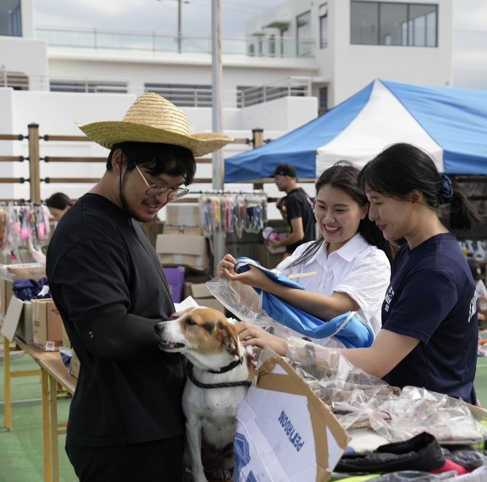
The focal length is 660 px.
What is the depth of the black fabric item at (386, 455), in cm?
136.5
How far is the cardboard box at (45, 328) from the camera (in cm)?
398.6
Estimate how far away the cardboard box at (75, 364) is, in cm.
312.0
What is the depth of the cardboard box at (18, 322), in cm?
437.9
